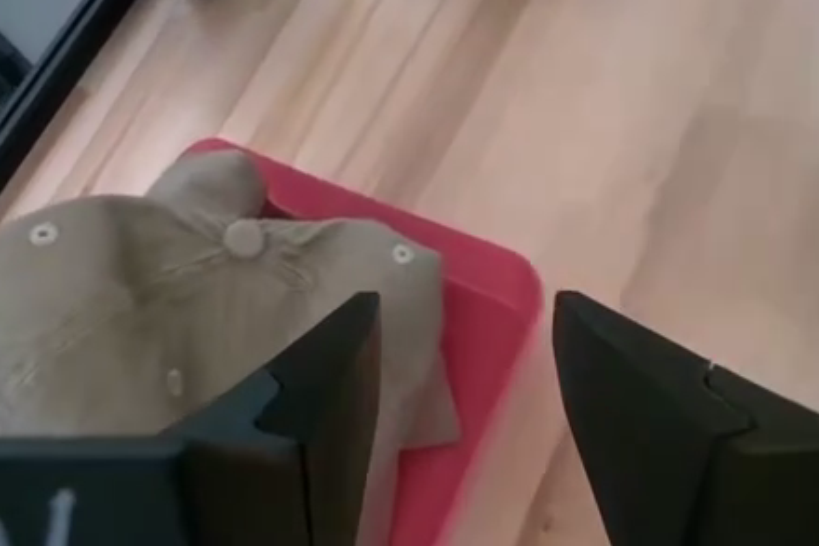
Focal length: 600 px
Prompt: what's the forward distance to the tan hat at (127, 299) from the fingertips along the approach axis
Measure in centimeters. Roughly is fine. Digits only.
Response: 9

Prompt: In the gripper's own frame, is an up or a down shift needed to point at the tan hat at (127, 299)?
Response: down

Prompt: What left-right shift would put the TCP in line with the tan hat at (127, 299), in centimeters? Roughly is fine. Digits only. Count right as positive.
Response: -11

